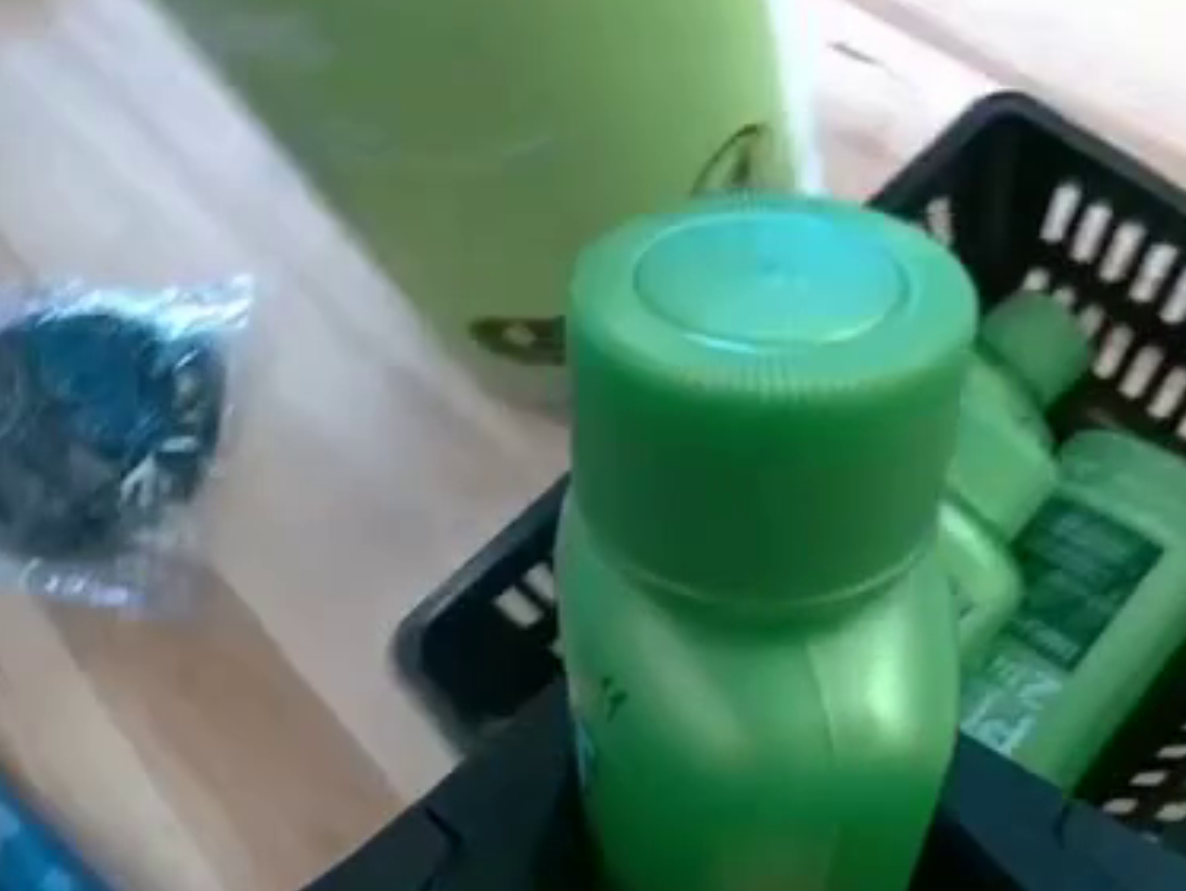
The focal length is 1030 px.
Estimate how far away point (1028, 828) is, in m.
0.070
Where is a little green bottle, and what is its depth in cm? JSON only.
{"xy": [761, 596], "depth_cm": 5.8}
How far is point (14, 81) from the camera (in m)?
0.351
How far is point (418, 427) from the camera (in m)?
0.261
